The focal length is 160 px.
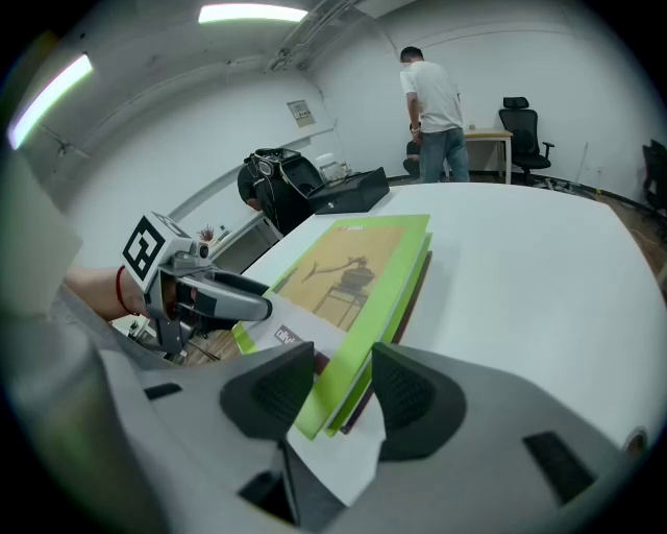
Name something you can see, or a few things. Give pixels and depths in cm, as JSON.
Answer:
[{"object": "green book", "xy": [354, 261], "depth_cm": 17.2}]

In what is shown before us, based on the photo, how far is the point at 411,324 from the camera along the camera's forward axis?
15.7cm

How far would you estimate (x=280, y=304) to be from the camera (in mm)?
169

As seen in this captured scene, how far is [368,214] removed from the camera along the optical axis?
1.308 ft

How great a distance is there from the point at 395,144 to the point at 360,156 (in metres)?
0.842

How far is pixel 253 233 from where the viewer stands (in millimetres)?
2359

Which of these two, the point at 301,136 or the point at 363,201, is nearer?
the point at 363,201

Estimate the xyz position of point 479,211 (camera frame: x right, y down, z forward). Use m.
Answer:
(0.271, -0.106, 0.236)

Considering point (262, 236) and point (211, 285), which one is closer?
point (211, 285)

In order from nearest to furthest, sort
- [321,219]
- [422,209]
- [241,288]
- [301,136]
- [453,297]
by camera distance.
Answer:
[453,297] → [241,288] → [422,209] → [321,219] → [301,136]

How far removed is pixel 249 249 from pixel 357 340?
8.950 ft

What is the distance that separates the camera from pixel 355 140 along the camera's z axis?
8.922 feet

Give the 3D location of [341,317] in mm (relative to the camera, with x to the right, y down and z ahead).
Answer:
(1, 44, 129)

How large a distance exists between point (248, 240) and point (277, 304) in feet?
8.591

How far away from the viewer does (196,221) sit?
170.2 centimetres

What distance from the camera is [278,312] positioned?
0.161 m

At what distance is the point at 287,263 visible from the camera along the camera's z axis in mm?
379

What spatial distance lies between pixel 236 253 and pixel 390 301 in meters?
2.699
